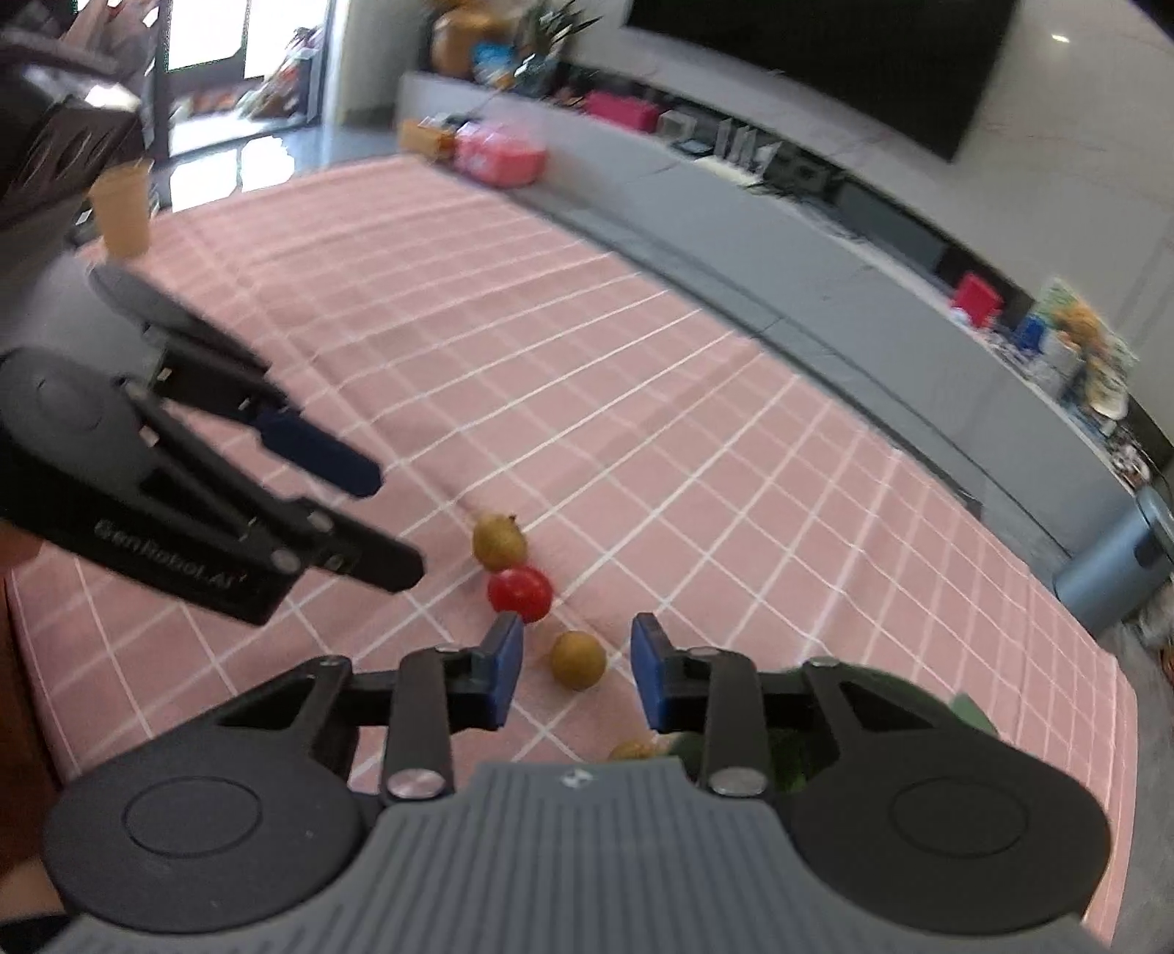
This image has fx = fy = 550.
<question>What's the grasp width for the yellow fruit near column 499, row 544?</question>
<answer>Somewhere near 2.6 cm.</answer>
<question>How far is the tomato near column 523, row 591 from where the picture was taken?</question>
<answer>Roughly 23.6 cm from the viewpoint.</answer>
